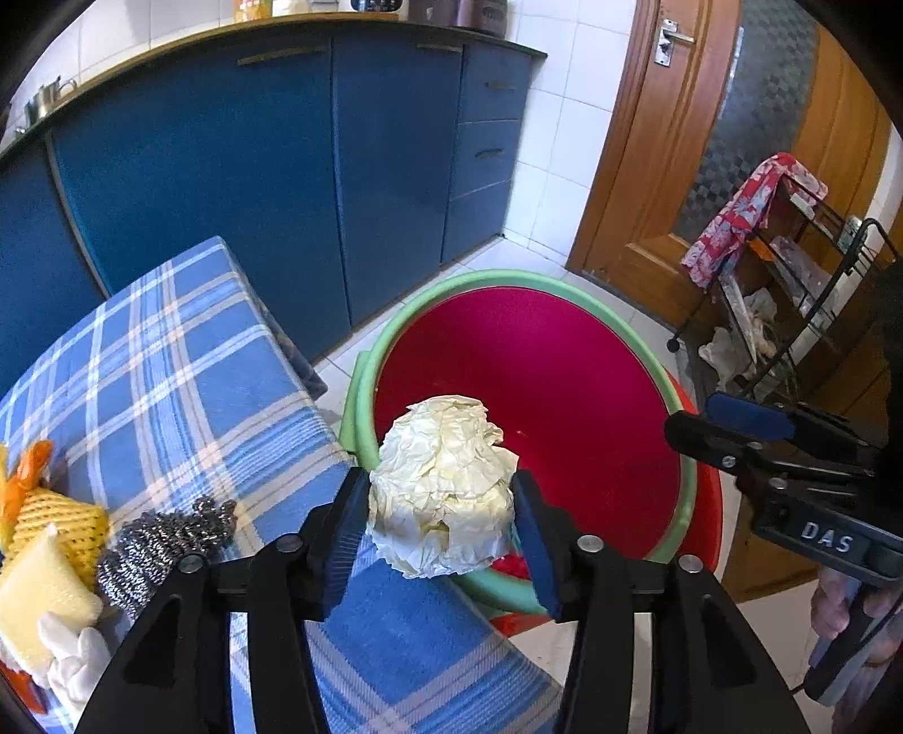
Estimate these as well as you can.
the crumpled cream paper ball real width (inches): 1.8
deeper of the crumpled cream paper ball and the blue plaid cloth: blue plaid cloth
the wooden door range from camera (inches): 28.5
